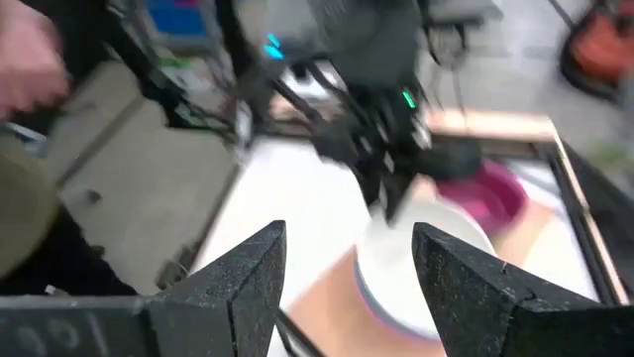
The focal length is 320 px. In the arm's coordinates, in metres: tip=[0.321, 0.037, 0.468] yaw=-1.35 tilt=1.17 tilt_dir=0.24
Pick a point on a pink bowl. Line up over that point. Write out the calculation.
Pink bowl: pixel (489, 194)
Going straight down, the gripper lands: below the picture
Offset right in the picture ≈ 0.230 m
Offset up in the picture ≈ 0.267 m
Picture right, in the arm's axes = (cos(yaw), sin(yaw)) = (cos(-1.35), sin(-1.35)) = (0.219, -0.976)
Picture up, in the arm's axes = (-sin(yaw), cos(yaw)) = (0.976, 0.219)
Move = offset right × picture right + offset up × picture up = 0.230 × (0.219, -0.976) + 0.267 × (0.976, 0.219) = (0.311, -0.166) m
New position = tip + move = (0.321, 0.037) + (0.311, -0.166) = (0.632, -0.129) m
Distance to move = √(0.311² + (-0.166)²) = 0.353 m
Already lined up (within 0.02 m)? 0.353 ≥ 0.02, so no
